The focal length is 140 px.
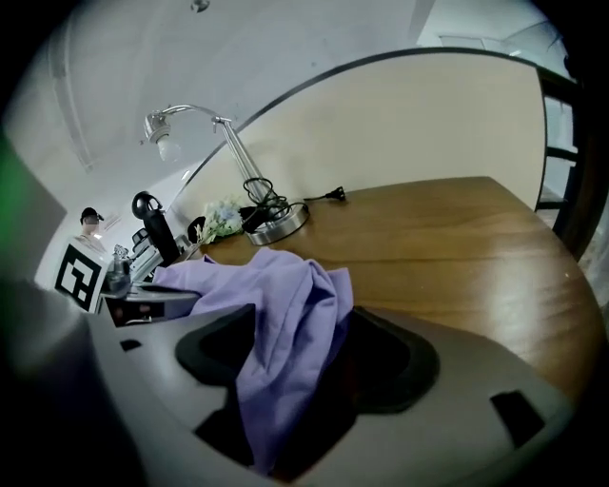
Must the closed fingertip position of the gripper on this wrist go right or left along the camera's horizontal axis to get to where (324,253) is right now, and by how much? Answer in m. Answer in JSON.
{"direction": "right", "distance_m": 0.035}

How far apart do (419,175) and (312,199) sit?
0.830ft

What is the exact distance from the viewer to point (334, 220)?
246 mm

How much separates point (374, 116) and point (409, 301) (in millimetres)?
307

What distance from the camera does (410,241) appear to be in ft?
0.466

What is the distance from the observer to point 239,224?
384 mm

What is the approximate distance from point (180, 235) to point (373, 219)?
5.236 ft

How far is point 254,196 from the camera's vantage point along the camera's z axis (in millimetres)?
272

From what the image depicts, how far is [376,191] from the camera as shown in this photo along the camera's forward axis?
27.1 centimetres

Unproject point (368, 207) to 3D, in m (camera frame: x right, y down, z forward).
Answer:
(0.113, -0.051, 0.235)

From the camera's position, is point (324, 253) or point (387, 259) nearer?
point (387, 259)

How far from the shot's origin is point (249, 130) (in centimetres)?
32.1

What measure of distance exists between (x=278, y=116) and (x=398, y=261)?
373 mm

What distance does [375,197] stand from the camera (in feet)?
0.834

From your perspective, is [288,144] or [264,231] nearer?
[264,231]

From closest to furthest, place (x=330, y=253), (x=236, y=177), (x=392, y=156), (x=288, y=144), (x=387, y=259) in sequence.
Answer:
(x=387, y=259) < (x=330, y=253) < (x=392, y=156) < (x=288, y=144) < (x=236, y=177)

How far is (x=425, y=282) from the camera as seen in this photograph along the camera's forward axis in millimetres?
100

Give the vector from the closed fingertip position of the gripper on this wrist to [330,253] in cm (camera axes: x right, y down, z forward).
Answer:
(4.2, -3.2, 7.6)

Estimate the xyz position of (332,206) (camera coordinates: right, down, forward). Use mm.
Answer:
(60, -63, 291)

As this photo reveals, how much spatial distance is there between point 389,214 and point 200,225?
52.9cm

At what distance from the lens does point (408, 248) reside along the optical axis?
0.447 ft

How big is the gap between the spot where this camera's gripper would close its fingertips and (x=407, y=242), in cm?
13.9

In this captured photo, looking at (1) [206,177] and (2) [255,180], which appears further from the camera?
(1) [206,177]

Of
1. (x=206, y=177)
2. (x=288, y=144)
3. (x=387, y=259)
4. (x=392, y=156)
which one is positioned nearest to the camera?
(x=387, y=259)

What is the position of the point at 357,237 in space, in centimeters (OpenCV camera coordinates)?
(7.2, 0.0, 18.6)

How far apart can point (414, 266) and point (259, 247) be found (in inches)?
9.69
